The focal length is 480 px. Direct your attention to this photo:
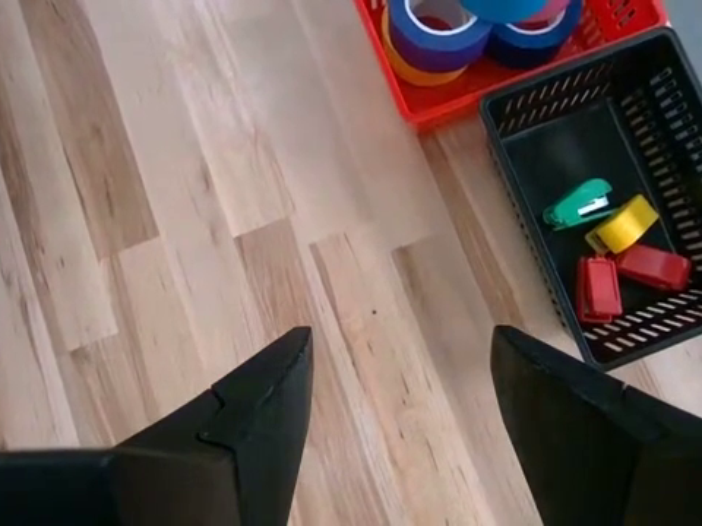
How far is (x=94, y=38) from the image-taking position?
328 mm

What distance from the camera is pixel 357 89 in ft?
1.025

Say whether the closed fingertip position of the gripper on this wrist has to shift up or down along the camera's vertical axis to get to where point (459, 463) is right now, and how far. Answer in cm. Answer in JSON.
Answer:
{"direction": "down", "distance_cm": 10.2}

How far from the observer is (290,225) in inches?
11.97

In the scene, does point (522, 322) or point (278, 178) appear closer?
point (522, 322)

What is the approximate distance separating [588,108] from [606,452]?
28.5 centimetres

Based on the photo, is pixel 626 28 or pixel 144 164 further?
pixel 144 164

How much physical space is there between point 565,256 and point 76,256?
1.025 ft

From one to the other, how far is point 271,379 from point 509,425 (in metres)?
0.050

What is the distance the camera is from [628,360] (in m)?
0.229

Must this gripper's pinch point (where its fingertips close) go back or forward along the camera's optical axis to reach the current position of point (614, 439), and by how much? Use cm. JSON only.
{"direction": "back", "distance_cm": 4.8}

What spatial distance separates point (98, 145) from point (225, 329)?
0.500 feet

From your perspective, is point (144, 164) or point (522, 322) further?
point (144, 164)

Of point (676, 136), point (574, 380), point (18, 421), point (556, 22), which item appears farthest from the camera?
point (18, 421)

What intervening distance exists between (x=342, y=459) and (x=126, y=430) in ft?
0.446

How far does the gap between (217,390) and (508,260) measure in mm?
251

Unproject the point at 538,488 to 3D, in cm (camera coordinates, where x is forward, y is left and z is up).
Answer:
(8.3, -3.4, -4.0)

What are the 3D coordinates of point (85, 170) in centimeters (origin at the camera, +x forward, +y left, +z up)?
(31.7, 17.7, 6.2)

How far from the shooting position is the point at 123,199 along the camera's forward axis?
0.313 m

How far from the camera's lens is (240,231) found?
12.03 inches

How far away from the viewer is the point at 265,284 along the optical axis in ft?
0.986

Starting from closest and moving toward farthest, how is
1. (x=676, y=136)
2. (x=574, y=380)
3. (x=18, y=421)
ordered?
1. (x=574, y=380)
2. (x=676, y=136)
3. (x=18, y=421)

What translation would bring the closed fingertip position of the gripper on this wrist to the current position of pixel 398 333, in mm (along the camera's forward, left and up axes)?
(183, -16, -25)

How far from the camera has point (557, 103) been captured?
0.901 ft

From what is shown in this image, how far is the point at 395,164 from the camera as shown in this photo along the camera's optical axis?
0.999 ft

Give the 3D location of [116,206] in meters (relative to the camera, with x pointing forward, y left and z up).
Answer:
(0.313, 0.154, 0.037)

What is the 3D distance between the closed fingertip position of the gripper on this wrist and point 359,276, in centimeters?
18.9
